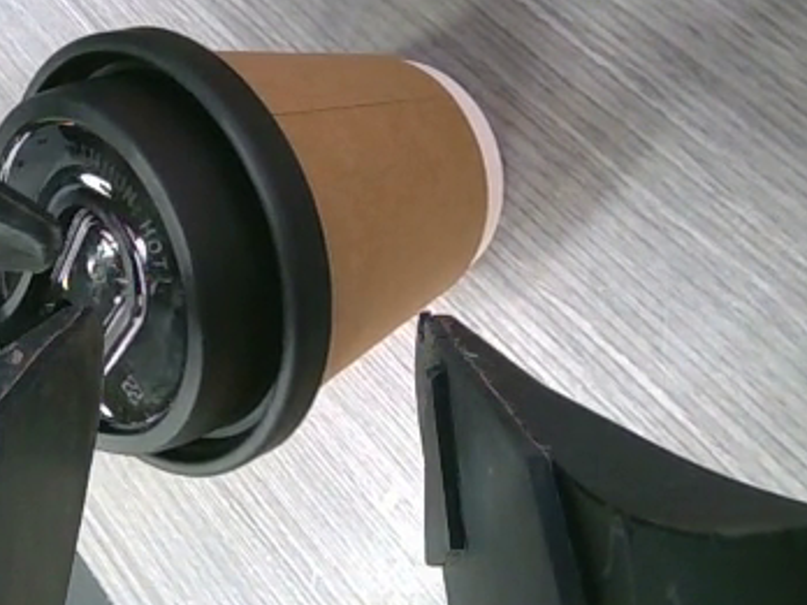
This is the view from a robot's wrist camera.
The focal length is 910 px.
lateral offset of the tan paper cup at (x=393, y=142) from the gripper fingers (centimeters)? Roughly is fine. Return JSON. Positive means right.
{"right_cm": 3}
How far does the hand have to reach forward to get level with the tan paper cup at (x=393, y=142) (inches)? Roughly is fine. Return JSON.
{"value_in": 2}
